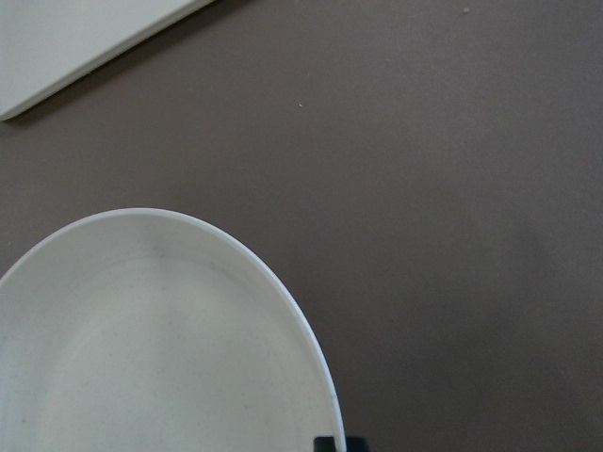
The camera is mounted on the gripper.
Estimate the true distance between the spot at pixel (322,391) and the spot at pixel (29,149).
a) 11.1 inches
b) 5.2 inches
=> a
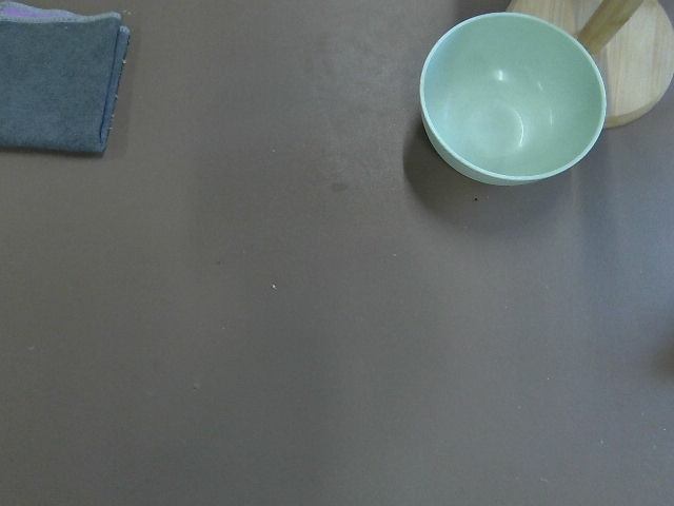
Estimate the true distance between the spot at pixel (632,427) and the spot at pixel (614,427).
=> 0.5 inches
